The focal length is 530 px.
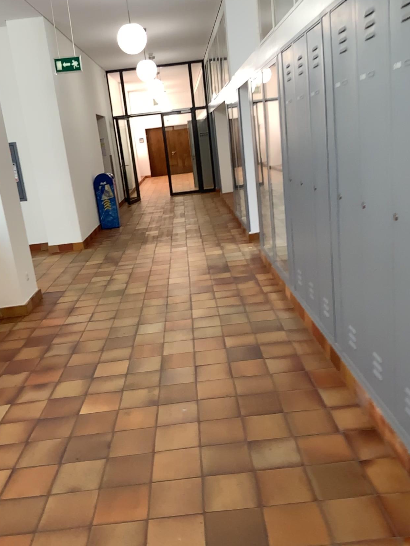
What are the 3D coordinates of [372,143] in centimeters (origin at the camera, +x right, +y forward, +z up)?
(78, 245, 60)

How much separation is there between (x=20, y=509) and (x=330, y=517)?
55.0 inches

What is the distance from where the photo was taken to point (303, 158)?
3.79 m

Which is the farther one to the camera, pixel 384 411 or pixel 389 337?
pixel 384 411

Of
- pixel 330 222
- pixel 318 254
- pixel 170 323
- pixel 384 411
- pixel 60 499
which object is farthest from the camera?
pixel 170 323

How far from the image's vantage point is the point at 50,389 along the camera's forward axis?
3623mm

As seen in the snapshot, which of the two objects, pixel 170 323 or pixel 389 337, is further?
pixel 170 323

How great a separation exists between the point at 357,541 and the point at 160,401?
1.54 metres

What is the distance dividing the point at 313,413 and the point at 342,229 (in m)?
1.07

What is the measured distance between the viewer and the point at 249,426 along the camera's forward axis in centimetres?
292

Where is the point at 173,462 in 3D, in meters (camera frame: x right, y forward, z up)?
(-0.16, 2.66, -0.96)

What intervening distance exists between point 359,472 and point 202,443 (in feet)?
2.66

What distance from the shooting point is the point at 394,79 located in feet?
6.96

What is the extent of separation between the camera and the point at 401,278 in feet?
7.40

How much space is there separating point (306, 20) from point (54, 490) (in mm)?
3056

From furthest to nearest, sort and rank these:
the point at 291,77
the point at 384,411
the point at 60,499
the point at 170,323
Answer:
the point at 170,323, the point at 291,77, the point at 384,411, the point at 60,499

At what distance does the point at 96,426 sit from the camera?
3.08 metres

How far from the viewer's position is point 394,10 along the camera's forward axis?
2040 millimetres

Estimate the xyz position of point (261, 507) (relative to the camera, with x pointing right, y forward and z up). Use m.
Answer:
(0.25, 2.28, -1.02)

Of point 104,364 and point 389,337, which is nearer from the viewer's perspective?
point 389,337

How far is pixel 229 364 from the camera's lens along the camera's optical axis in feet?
12.2

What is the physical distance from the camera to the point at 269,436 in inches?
111

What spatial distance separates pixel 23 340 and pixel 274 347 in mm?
2219
